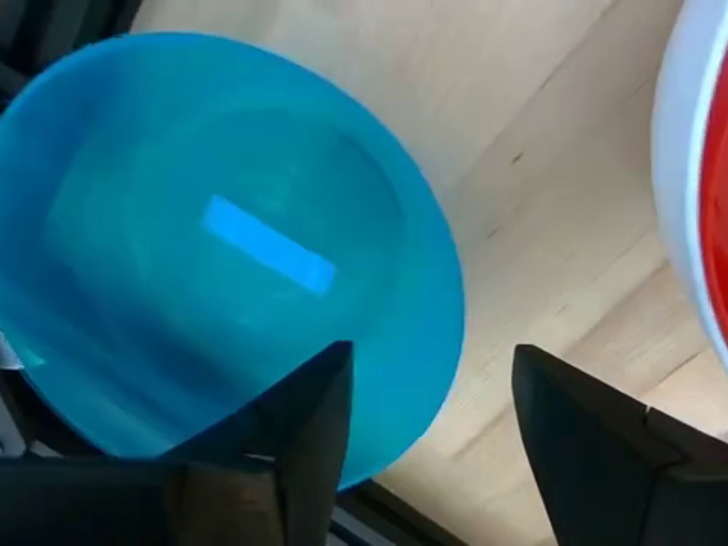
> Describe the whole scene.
A round blue-teal bowl with a lighter blue strip in its base sits on a light wooden surface. Part of a white object with a red interior shows at the right edge. Two dark gripper fingers reach in from the bottom, and dark parts are visible at the left side.
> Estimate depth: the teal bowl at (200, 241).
Around 153 millimetres.
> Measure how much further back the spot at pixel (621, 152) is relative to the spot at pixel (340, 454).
Around 39 millimetres.
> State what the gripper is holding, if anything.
Nothing; the gripper is open.
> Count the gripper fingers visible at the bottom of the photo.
There are two gripper fingers visible.
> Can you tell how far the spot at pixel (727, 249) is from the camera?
Around 128 millimetres.
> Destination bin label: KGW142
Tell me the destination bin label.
The destination bin label is KGW142.
